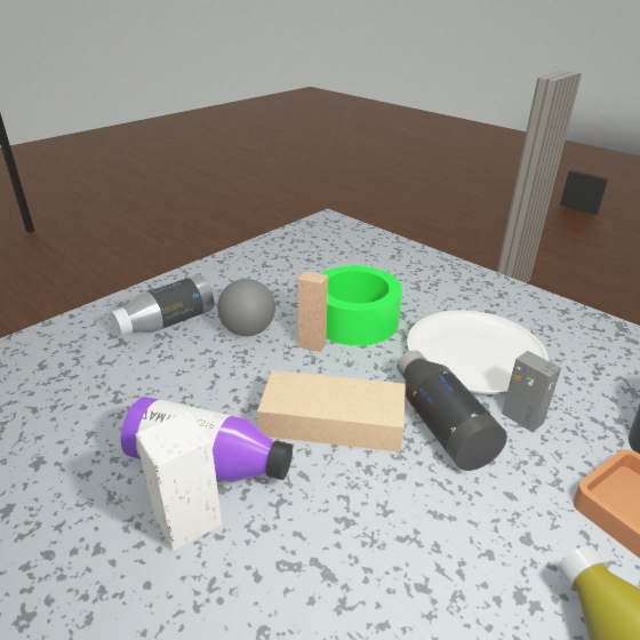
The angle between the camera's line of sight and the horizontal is 33 deg.
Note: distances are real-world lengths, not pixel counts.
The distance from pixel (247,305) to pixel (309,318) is 69 mm.
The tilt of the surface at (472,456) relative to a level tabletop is 90 deg.
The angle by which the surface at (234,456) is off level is 58 deg.
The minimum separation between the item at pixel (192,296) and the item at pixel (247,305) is 21 mm.
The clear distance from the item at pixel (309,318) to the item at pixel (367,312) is 8 mm.
